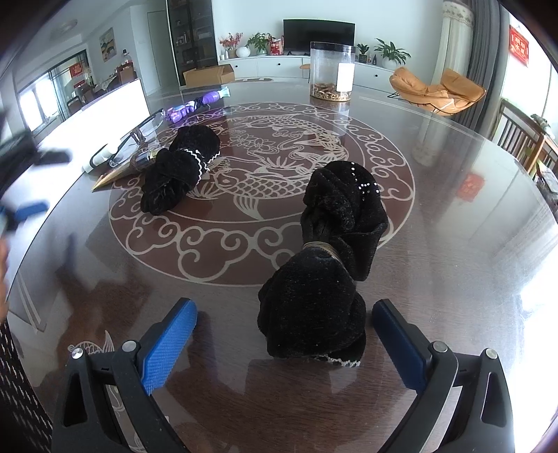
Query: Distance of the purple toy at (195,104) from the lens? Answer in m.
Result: 0.311 m
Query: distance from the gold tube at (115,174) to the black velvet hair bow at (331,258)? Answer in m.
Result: 0.274 m
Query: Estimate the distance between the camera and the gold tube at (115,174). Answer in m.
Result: 0.203 m
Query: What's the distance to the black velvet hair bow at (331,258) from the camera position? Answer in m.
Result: 0.095 m
